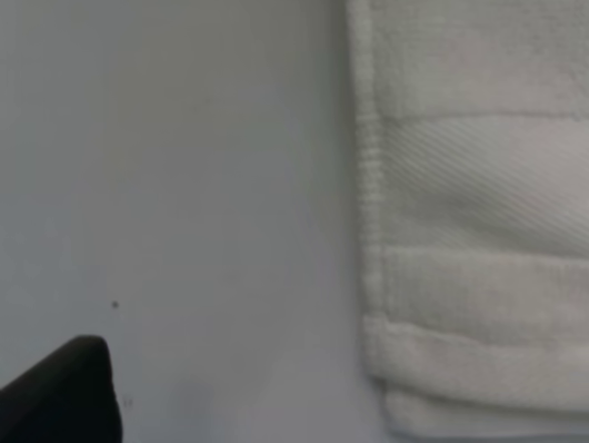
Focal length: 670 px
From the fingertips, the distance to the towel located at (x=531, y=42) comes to 7 cm.
